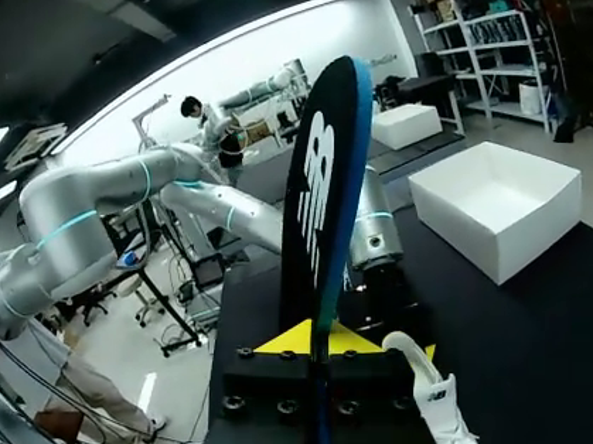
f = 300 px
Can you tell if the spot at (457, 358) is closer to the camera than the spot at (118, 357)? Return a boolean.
True
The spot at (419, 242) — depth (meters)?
Around 0.75 m.
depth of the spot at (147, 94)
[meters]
Around 4.18 m.
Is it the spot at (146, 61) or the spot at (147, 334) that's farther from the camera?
The spot at (146, 61).
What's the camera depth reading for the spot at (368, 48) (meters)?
Around 4.11 m.
